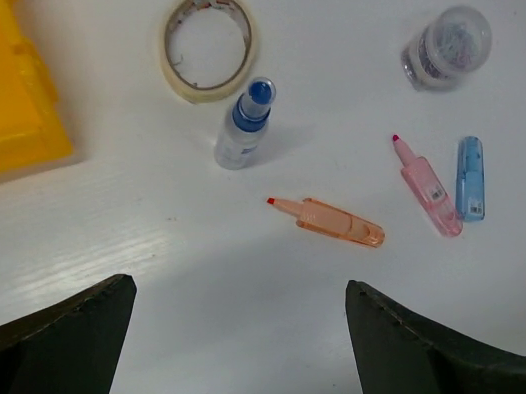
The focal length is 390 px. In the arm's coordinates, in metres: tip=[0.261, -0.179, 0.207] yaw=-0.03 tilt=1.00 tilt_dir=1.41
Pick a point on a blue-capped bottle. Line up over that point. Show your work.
Blue-capped bottle: at (245, 127)
Spot straight below the gripper: (199, 286)
Offset right in the picture ≈ 0.019 m
Offset up in the picture ≈ 0.103 m
Picture right, in the arm's axes = (cos(yaw), sin(yaw)) = (cos(-0.03), sin(-0.03)) = (1.000, -0.030)
Picture up, in the arm's axes = (-sin(yaw), cos(yaw)) = (0.030, 1.000)
Move = offset right · picture right + offset up · picture up = 0.019 · (1.000, -0.030) + 0.103 · (0.030, 1.000) = (0.022, 0.102) m
Target = tip + move = (0.261, -0.179) + (0.022, 0.102) = (0.283, -0.077) m
Length of the move = √(0.022² + 0.102²) = 0.104 m
Lined up to begin with (within 0.02 m)? 0.104 ≥ 0.02, so no
